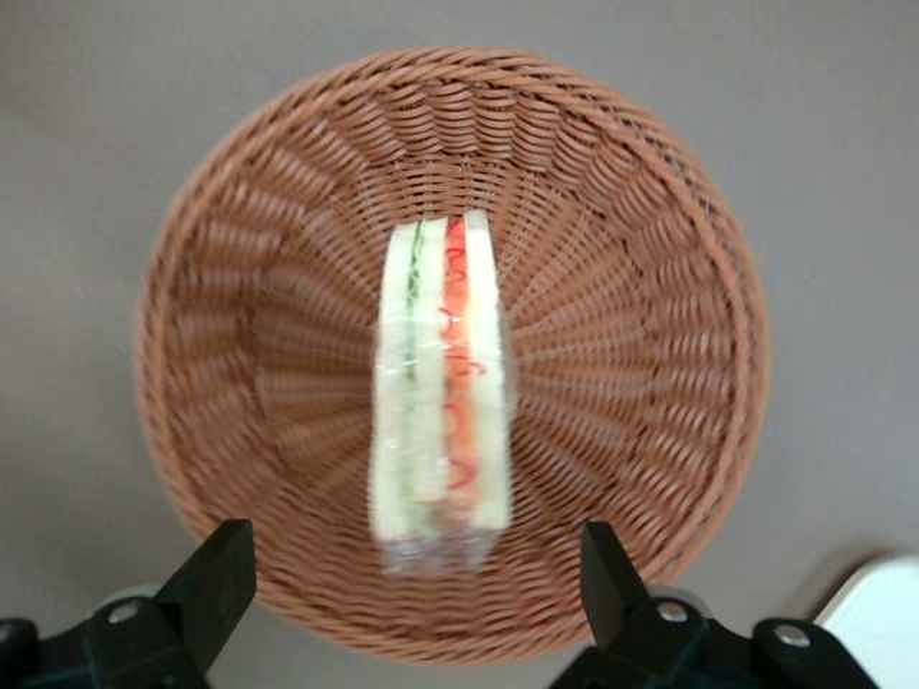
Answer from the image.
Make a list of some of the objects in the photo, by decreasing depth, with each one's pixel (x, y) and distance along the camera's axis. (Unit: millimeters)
white plastic object: [875, 613]; 334 mm
brown wicker basket: [632, 292]; 289 mm
wrapped sandwich: [444, 396]; 196 mm

